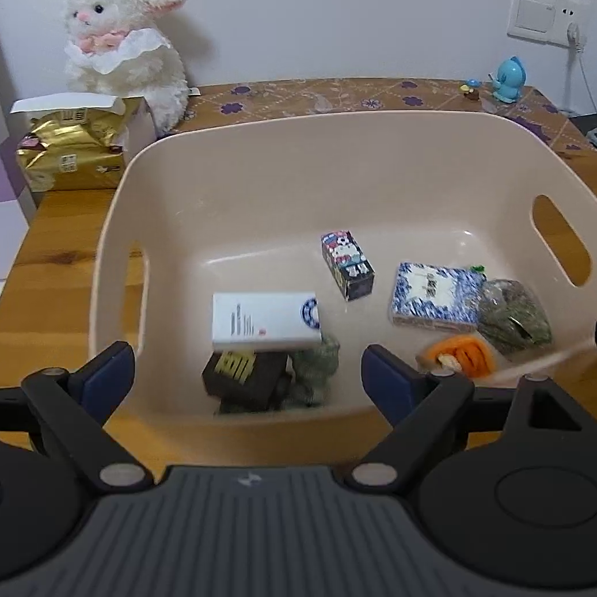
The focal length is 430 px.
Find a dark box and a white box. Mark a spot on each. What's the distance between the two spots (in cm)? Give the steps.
Dark box: at (352, 272), depth ≈ 30.5 cm
White box: at (250, 322), depth ≈ 23.1 cm
Difference in the image plane ≈ 7.7 cm
Depth difference = 30.5 - 23.1 = 7.4 cm
Straight-line distance = sqrt(difference in the image plane^2 + depth difference^2) = sqrt(7.7^2 + 7.4^2) = 10.7 cm
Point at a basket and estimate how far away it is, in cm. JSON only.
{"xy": [231, 207], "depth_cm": 32.9}
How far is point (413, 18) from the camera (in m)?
0.529
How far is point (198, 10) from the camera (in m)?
0.524
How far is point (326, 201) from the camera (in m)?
0.333
